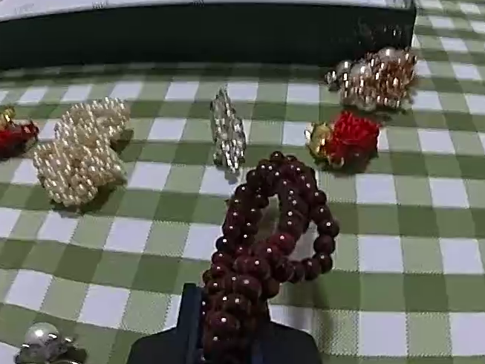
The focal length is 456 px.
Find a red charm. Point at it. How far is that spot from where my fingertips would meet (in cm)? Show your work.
Where the fingertips would meet: at (222, 311), depth ≈ 12.9 cm
Red charm: at (347, 137), depth ≈ 16.4 cm
Ahead = object depth − fingertip depth = 16.4 − 12.9 = 3.5 cm
Right of the fingertips ≈ 4.7 cm
Down from the fingertips ≈ -5.5 cm
Straight-line distance = √(ahead² + right² + down²) = √(3.5² + 4.7² + (-5.5)²) = 8.0 cm
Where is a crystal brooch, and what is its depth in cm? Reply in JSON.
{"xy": [228, 137], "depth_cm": 18.0}
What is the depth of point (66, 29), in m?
0.23
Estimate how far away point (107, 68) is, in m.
0.24
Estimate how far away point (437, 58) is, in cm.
21.7
